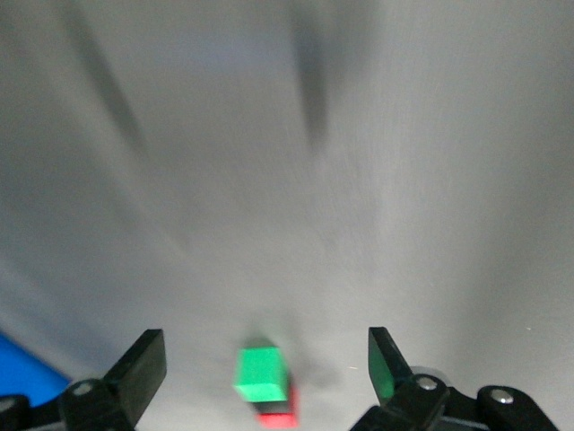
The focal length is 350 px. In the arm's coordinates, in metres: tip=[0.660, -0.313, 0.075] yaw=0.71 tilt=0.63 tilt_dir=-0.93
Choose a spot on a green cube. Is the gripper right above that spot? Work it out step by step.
Green cube: at (261, 373)
Where the gripper would land: (278, 232)
Gap right in the image ≈ -0.019 m
Gap up in the image ≈ -0.142 m
Image right, in the arm's axes = (cos(yaw), sin(yaw)) = (cos(0.71), sin(0.71)) = (0.758, 0.652)
Image up, in the arm's axes = (-sin(yaw), cos(yaw)) = (-0.652, 0.758)
Move = gap right · image right + gap up · image up = -0.019 · (0.758, 0.652) + (-0.142) · (-0.652, 0.758) = (0.078, -0.120) m
New position = tip + move = (0.660, -0.313) + (0.078, -0.120) = (0.738, -0.433) m
Distance to move = √(0.078² + (-0.120)²) = 0.143 m
Lined up (within 0.02 m)? 0.143 ≥ 0.02, so no
